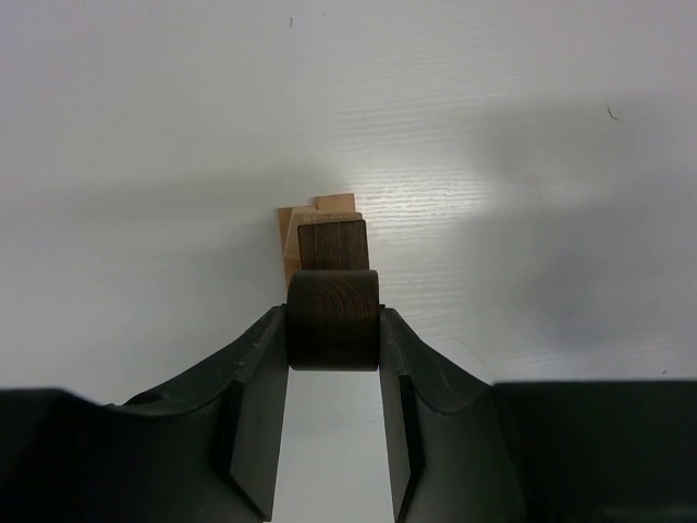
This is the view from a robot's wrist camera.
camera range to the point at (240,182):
11 inches.
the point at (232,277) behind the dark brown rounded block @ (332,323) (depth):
6 inches.
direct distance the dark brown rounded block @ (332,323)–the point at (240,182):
7 inches.
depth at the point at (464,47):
11 inches.
